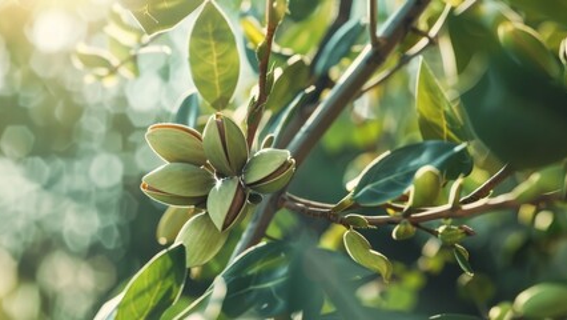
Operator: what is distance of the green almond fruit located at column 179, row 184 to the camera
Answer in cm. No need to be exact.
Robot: 55 centimeters
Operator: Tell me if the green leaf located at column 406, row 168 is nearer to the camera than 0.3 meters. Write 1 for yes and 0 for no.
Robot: 0
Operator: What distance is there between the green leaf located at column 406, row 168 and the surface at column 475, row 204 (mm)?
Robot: 40 millimeters
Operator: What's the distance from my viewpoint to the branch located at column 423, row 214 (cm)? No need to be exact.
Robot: 55 centimeters
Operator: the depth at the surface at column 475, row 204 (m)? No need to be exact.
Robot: 0.55 meters
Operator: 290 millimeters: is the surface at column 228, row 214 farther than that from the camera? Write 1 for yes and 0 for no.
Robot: 1
